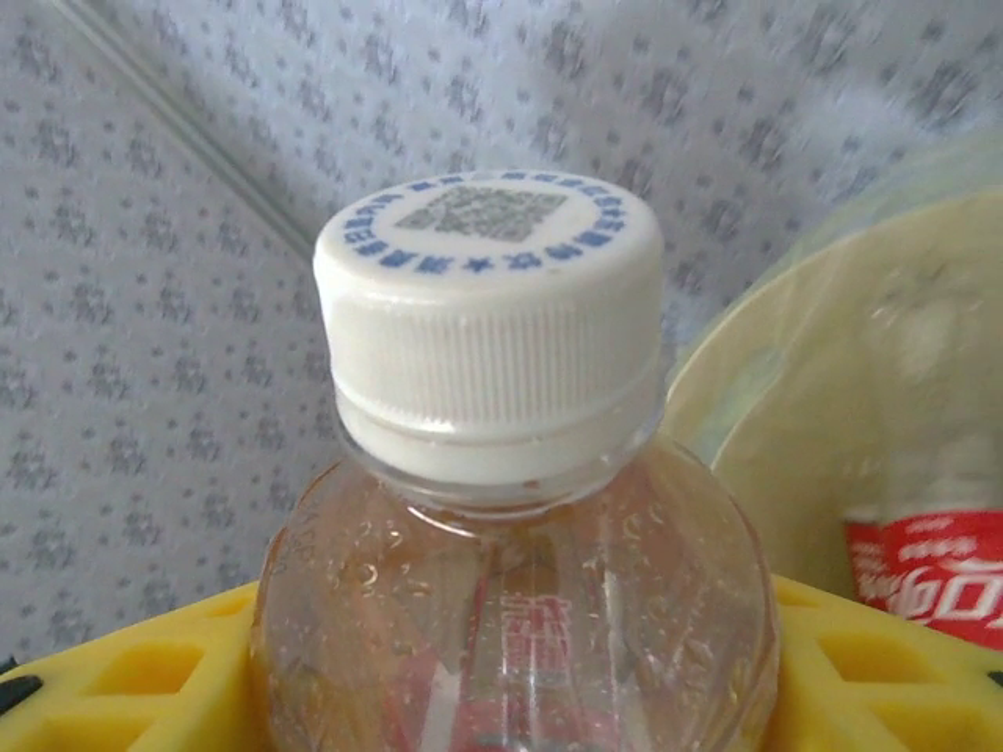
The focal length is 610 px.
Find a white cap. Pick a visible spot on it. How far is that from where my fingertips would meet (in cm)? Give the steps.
Where the fingertips would meet: pixel (510, 608), depth ≈ 9.3 cm
White cap: pixel (486, 306), depth ≈ 6.0 cm
Ahead = object depth − fingertip depth = 6.0 − 9.3 = -3.3 cm
Right of the fingertips ≈ -0.3 cm
Down from the fingertips ≈ -4.2 cm
Straight-line distance = √(ahead² + right² + down²) = √((-3.3)² + (-0.3)² + (-4.2)²) = 5.3 cm
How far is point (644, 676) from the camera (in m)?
0.06
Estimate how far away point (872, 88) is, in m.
0.42
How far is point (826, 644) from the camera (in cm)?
6.9
